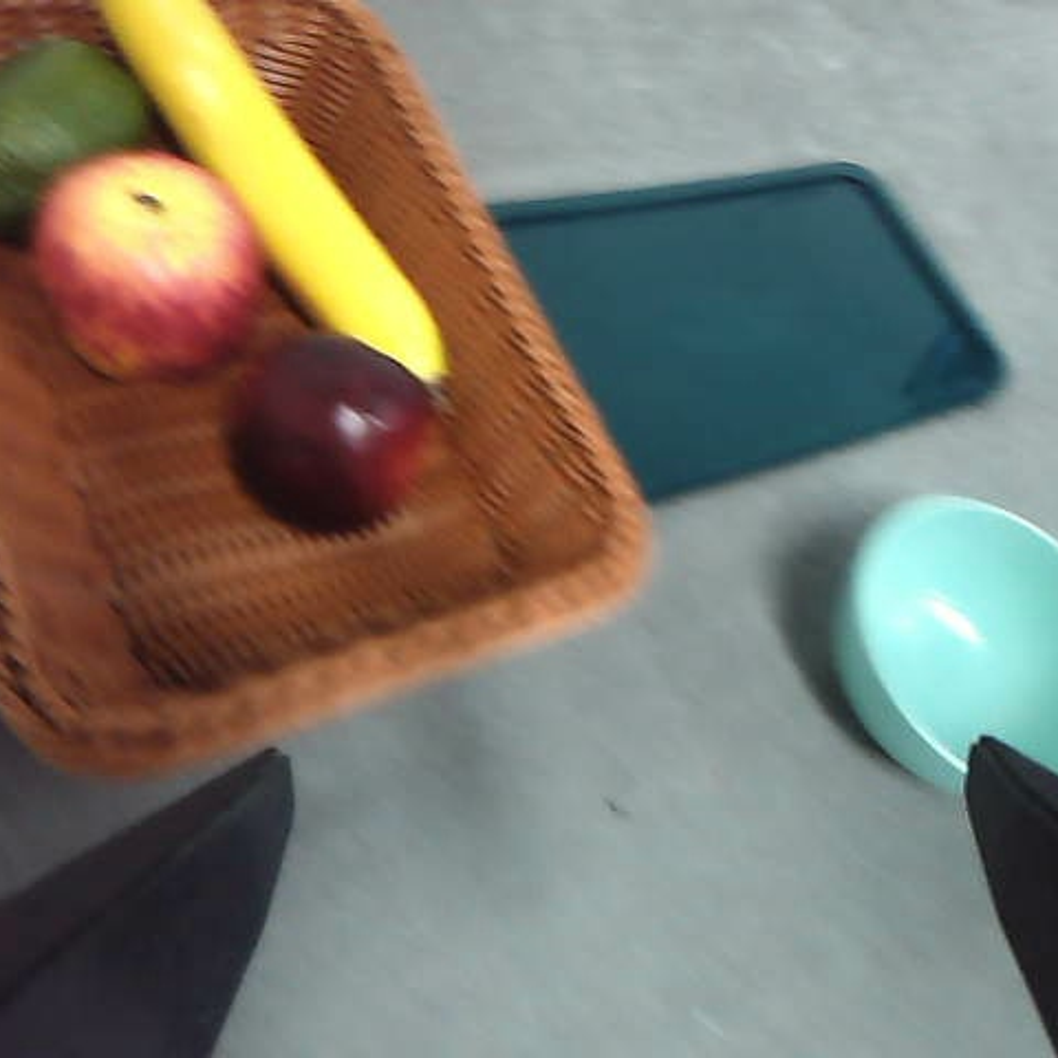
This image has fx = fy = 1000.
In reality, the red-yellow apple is 6.7 centimetres wide.
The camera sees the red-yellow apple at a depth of 31.0 centimetres.
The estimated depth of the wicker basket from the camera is 32.6 centimetres.
